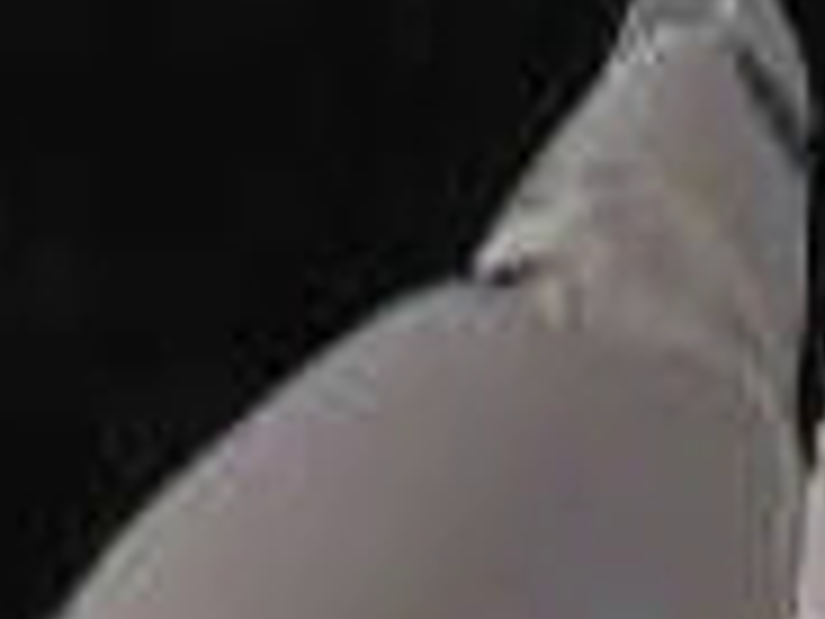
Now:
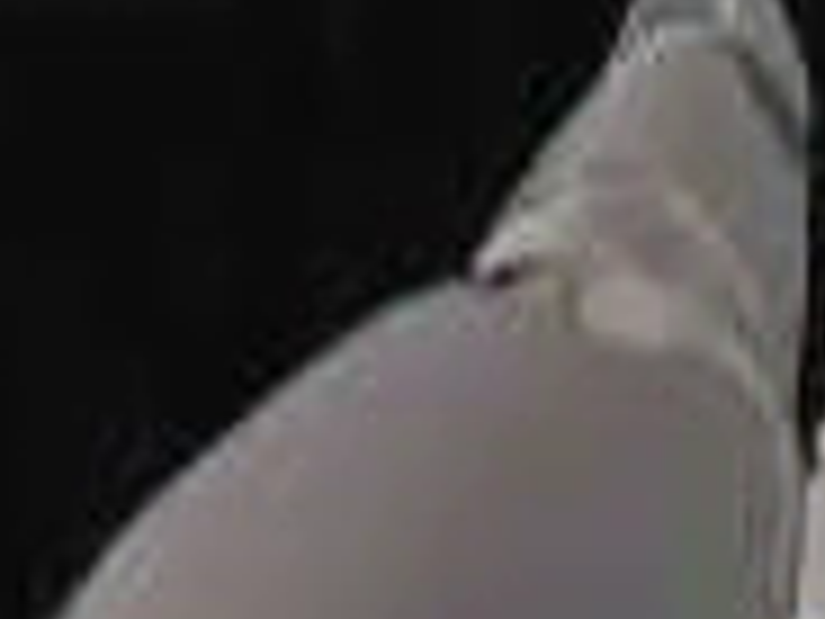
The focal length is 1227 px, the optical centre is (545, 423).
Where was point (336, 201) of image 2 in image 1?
[398, 199]
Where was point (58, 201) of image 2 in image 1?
[121, 179]
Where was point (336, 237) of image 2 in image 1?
[397, 235]
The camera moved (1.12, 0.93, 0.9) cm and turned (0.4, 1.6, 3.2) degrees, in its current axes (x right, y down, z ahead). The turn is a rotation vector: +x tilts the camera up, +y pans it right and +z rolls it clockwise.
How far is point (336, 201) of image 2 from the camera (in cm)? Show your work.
Match in image 1: (398, 199)
Lens distortion: too large to triangulate
Depth ≈ 76.6 cm
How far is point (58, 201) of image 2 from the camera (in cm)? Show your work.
Match in image 1: (121, 179)
Lens distortion: too large to triangulate
Depth ≈ 78.8 cm
